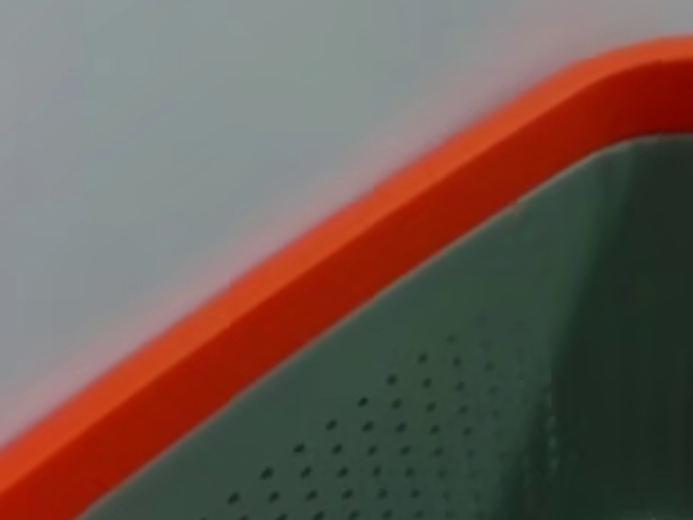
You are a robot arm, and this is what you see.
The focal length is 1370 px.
(1) Tell me the distance between the camera and the spot at (275, 160). (Unit: m) Answer in JSON.
Solution: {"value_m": 0.292}
(2) How far is the spot at (473, 109) from me, looking through this camera? (Unit: m) Answer in JSON.
Solution: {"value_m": 0.326}
(3) Checking: how far is the spot at (140, 219) from my camera right now? (Unit: m) Answer in JSON.
Solution: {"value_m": 0.276}
